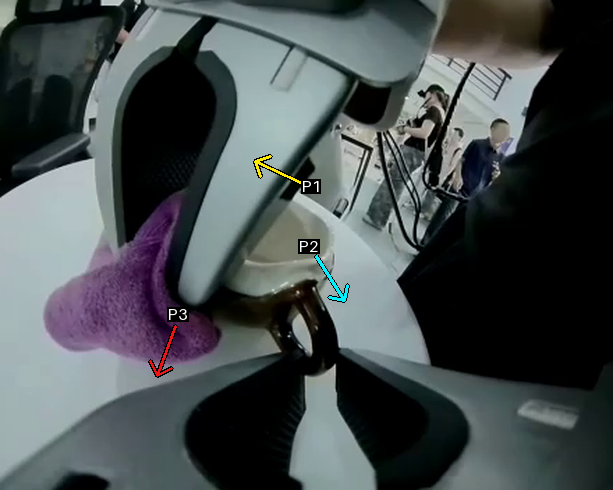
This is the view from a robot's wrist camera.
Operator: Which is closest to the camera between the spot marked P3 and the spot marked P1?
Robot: The spot marked P1
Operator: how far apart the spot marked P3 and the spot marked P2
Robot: 18.4 centimeters
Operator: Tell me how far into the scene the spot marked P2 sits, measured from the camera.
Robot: 22.7 centimeters
